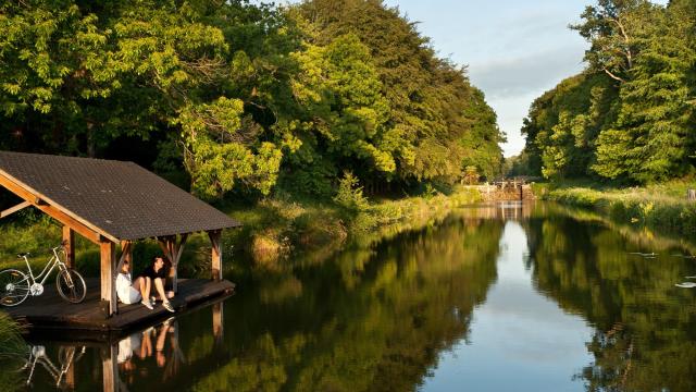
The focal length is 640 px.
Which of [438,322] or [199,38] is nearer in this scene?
[438,322]

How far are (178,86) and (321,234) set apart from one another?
14.4 m

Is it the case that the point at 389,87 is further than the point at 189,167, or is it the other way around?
the point at 389,87

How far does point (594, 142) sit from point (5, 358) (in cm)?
6680

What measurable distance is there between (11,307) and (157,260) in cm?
357

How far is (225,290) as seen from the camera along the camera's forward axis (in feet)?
66.3

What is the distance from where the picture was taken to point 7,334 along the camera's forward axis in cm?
1295

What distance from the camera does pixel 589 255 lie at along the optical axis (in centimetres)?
2878

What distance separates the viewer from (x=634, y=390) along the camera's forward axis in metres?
10.5

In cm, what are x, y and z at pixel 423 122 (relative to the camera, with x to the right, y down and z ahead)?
(701, -680, 5966)

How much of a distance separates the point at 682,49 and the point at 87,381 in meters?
57.7

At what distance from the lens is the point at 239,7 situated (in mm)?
32750

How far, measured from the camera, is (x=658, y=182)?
58.5 meters

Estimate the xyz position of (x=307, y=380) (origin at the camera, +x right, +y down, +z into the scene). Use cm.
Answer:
(-73, 330, 1152)

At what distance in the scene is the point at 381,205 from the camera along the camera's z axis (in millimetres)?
55844

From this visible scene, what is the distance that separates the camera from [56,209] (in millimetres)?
14719

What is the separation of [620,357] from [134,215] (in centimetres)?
1136

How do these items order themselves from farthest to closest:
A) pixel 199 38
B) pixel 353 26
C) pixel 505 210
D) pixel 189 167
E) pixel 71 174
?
1. pixel 505 210
2. pixel 353 26
3. pixel 189 167
4. pixel 199 38
5. pixel 71 174

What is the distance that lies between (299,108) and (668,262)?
2116 centimetres

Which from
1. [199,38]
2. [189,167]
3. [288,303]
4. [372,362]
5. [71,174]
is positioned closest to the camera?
[372,362]

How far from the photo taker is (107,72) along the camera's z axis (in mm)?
20781

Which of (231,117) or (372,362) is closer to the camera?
(372,362)

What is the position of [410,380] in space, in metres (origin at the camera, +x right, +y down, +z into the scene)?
(1.11, 3.28, 11.44)
